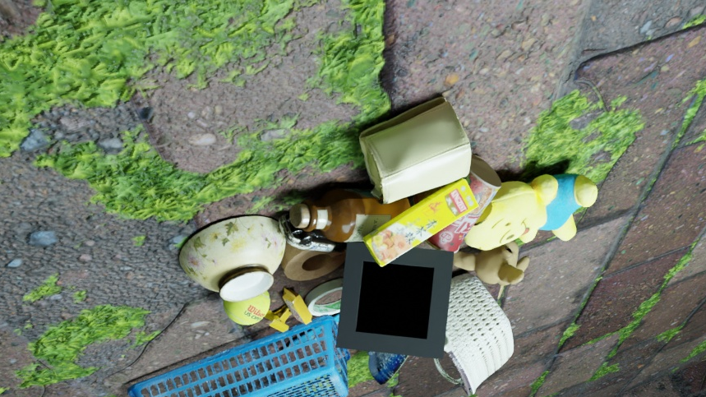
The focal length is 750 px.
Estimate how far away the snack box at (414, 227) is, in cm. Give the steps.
Edge pixels: (370, 253), (471, 189)
Physical span ≈ 15.1 cm
Span in the image = sqrt((471 - 370)^2 + (253 - 189)^2) = 120 px
Depth = focal length * physical span / span in the image = 750 * 15.1 / 120 = 94.4 cm
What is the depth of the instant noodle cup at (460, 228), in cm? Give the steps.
Edge pixels: (429, 238), (500, 187)
Physical span ≈ 11.7 cm
Span in the image = sqrt((500 - 429)^2 + (238 - 187)^2) = 87 px
Depth = focal length * physical span / span in the image = 750 * 11.7 / 87 = 100.9 cm
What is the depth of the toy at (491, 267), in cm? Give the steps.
Edge pixels: (453, 265), (528, 265)
Physical span ≈ 12.6 cm
Span in the image = 528 - 453 = 75 px
Depth = focal length * physical span / span in the image = 750 * 12.6 / 75 = 126.0 cm
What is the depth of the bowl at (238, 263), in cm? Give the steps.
Edge pixels: (178, 256), (283, 256)
Physical span ≈ 13.7 cm
Span in the image = 283 - 178 = 105 px
Depth = focal length * physical span / span in the image = 750 * 13.7 / 105 = 97.9 cm
